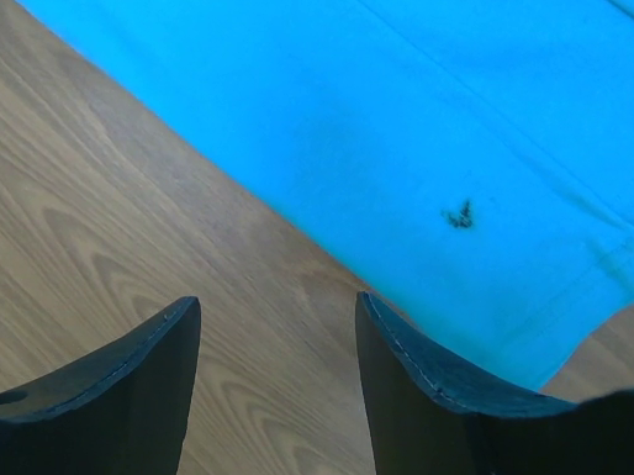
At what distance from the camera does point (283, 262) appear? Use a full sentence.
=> Looking through the camera, point (283, 262) is about 221 millimetres away.
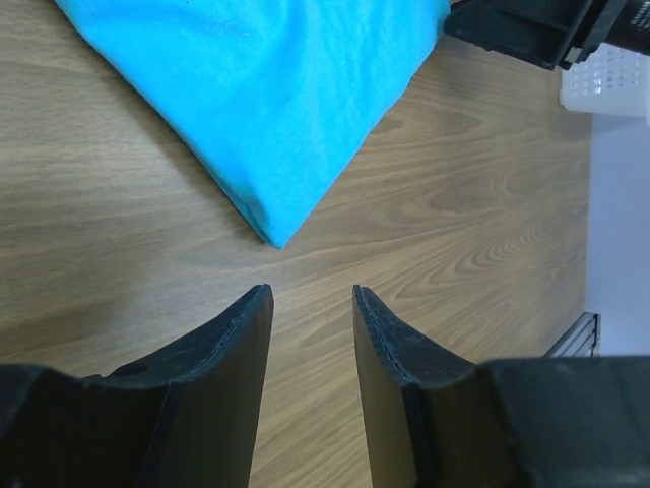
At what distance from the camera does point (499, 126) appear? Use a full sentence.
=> Looking through the camera, point (499, 126) is about 414 millimetres away.
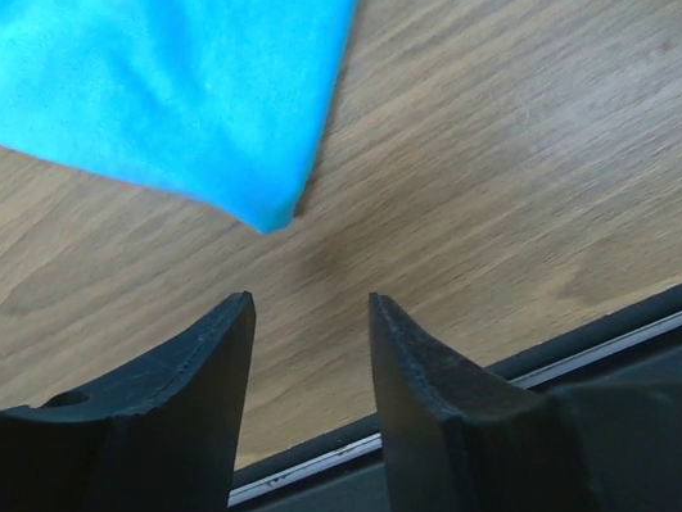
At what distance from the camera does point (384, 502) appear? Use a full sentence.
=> Looking through the camera, point (384, 502) is about 212 millimetres away.
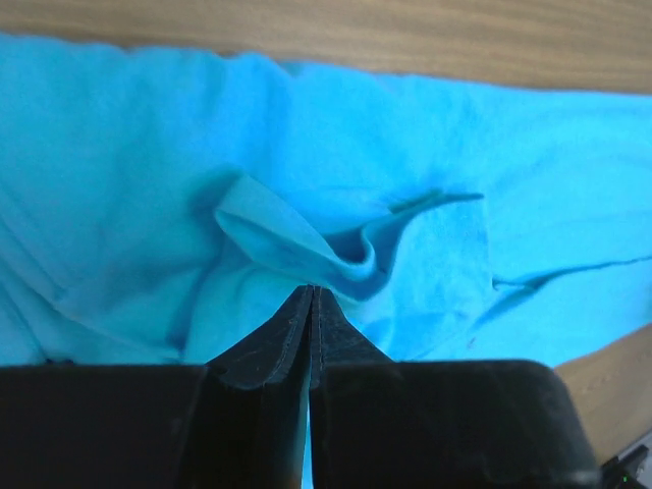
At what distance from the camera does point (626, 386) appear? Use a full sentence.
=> Looking through the camera, point (626, 386) is about 511 millimetres away.
